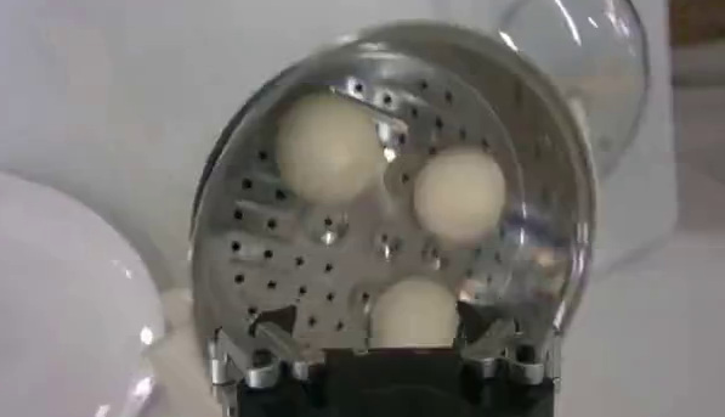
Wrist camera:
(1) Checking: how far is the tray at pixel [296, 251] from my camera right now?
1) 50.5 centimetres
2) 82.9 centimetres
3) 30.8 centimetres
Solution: 3
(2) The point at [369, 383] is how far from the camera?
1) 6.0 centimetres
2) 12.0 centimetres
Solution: 2
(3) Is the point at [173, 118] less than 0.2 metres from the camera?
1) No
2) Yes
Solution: 1
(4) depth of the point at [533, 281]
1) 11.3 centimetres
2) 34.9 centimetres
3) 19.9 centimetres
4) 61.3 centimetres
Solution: 2
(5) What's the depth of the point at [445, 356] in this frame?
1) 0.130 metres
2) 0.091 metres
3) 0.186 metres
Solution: 1
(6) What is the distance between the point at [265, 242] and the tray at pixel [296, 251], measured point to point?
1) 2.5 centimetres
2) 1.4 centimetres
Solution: 1
